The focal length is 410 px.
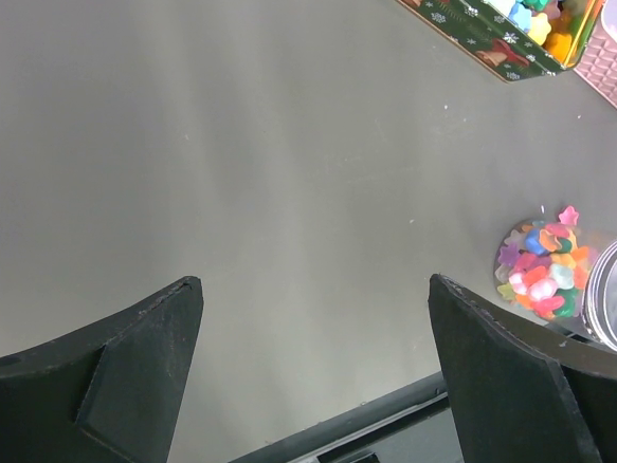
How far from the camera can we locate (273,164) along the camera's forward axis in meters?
0.285

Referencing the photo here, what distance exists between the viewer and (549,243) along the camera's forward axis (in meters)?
0.341

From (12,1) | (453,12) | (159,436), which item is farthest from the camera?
(453,12)

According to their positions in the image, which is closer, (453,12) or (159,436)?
(159,436)

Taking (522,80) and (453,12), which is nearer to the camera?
(453,12)

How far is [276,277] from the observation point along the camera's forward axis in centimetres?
30.0

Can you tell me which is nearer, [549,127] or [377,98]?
[377,98]

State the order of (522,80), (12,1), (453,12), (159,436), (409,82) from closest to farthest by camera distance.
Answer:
(159,436) → (12,1) → (453,12) → (409,82) → (522,80)

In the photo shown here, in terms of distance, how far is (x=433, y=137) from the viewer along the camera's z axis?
0.325 m

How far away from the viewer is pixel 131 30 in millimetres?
243

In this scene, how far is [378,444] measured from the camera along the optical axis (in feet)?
1.168

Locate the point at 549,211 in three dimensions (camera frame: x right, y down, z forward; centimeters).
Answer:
(22.5, -1.8, 38.2)

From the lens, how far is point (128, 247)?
262 mm

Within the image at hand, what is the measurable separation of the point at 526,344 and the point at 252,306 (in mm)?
232

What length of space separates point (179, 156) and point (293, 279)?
0.117 m

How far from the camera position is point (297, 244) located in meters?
0.301

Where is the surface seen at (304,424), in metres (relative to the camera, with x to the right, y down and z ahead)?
(-0.003, 0.155, 0.329)

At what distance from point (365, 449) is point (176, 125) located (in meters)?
0.302

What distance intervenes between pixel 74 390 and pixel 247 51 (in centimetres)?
24.2

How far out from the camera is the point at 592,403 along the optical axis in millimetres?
60

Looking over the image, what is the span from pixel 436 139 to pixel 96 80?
24.1 centimetres

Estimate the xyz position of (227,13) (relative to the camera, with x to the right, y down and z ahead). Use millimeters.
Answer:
(-51, -138, 259)

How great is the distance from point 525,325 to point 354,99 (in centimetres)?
23.3
